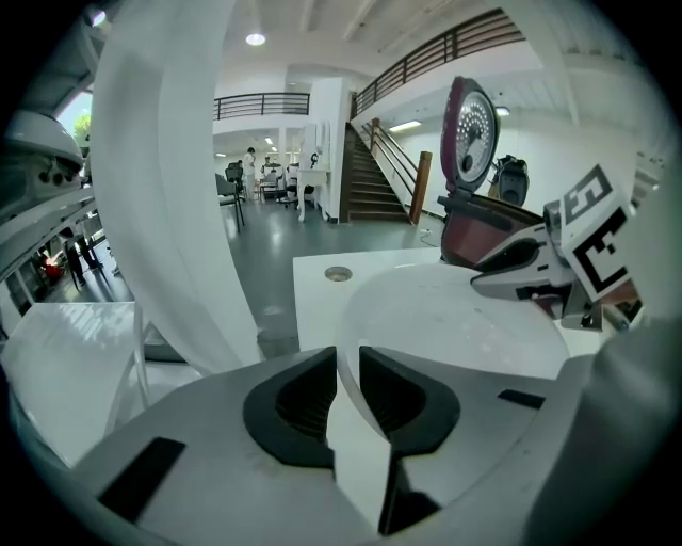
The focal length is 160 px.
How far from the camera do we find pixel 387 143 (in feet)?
9.792

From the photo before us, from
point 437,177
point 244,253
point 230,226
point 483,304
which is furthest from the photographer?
point 437,177

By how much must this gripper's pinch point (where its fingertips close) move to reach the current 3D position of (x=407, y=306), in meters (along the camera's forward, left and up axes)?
(0.048, -0.057, 0.017)

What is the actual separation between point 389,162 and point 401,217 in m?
1.350

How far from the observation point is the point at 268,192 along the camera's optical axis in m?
3.721

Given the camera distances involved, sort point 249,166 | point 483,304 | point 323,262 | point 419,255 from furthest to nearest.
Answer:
point 249,166
point 419,255
point 323,262
point 483,304

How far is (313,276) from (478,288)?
0.898 feet

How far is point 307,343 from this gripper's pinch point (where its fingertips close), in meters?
0.111

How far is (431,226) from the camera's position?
2789mm

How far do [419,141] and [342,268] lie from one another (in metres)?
4.666

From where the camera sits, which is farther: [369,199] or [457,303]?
[369,199]

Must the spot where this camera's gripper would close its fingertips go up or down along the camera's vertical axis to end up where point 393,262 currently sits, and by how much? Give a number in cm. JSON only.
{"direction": "up", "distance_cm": 7.4}

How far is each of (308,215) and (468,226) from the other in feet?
8.907

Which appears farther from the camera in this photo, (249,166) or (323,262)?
(249,166)

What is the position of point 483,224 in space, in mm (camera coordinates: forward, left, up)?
(227, -246, 83)

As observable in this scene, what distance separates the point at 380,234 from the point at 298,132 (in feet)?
14.371

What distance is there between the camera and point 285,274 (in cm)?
132.2

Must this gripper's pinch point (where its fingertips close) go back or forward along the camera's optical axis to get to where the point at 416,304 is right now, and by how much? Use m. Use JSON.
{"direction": "forward", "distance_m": 0.049}

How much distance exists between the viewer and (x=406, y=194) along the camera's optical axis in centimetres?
280.1

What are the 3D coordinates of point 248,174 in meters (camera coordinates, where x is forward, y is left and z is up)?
(3.549, 2.573, 2.602)

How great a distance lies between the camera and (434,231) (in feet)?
8.417

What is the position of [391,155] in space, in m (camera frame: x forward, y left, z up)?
(2.963, -1.013, 2.517)

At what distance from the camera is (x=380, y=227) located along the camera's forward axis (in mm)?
2397

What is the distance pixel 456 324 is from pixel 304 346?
18.5cm

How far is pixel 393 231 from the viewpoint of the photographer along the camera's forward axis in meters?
2.306

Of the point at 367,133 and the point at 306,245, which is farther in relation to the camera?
the point at 367,133

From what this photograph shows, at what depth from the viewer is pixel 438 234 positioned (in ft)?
8.242
